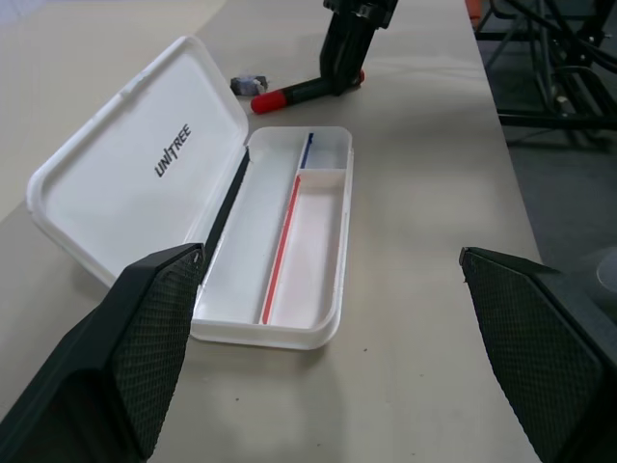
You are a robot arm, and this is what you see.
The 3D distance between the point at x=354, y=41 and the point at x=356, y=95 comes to 5.2 cm.
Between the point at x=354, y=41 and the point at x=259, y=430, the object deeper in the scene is the point at x=354, y=41.
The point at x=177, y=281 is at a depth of 8.4 cm.
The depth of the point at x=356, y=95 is 38.0 cm.
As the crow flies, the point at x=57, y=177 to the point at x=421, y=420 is 18.6 cm.
